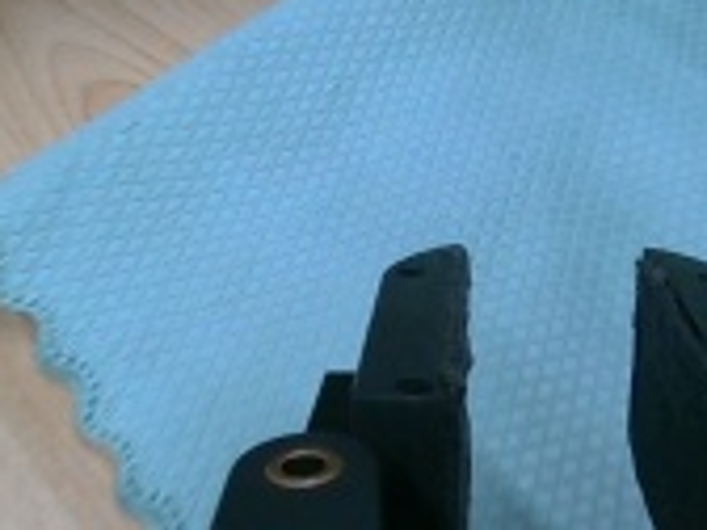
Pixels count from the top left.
pixel (620, 304) z-depth = 14.6 cm
pixel (523, 410) range from camera = 13.7 cm
camera range to pixel (292, 241) = 16.1 cm
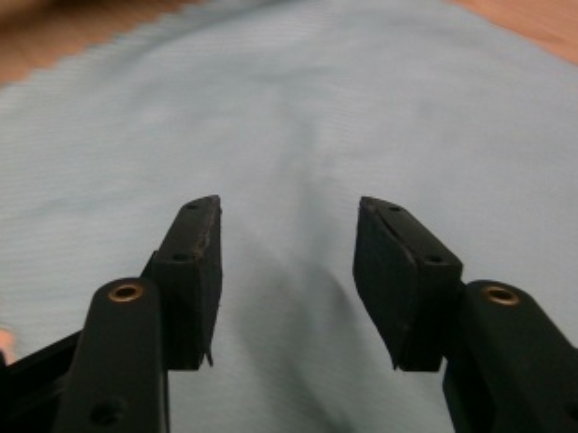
pixel (468, 327) z-depth = 6.6 cm
pixel (161, 175) range from camera = 14.6 cm
camera range to pixel (531, 230) = 13.8 cm
